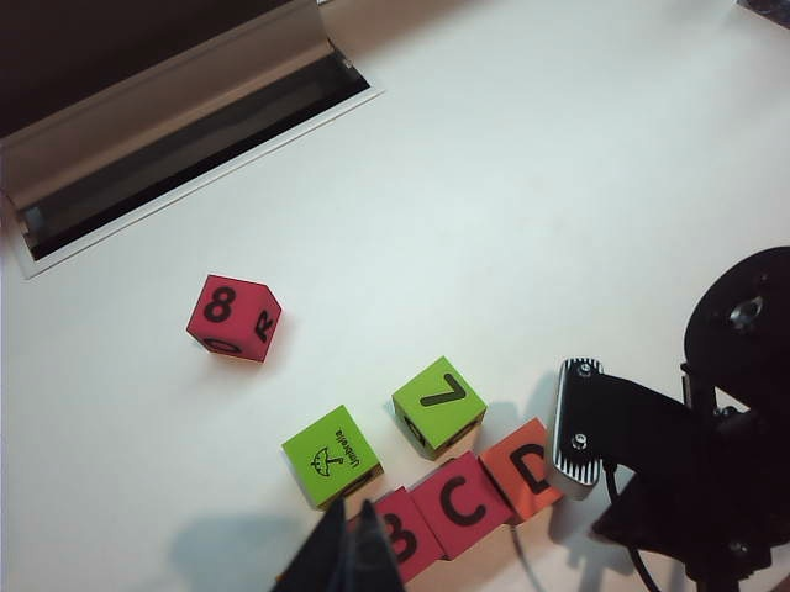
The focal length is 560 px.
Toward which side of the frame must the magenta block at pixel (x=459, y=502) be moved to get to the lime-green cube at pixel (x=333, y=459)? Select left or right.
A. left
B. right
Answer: A
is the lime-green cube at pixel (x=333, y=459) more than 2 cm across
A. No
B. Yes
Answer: B
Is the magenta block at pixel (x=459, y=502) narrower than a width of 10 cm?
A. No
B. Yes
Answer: B
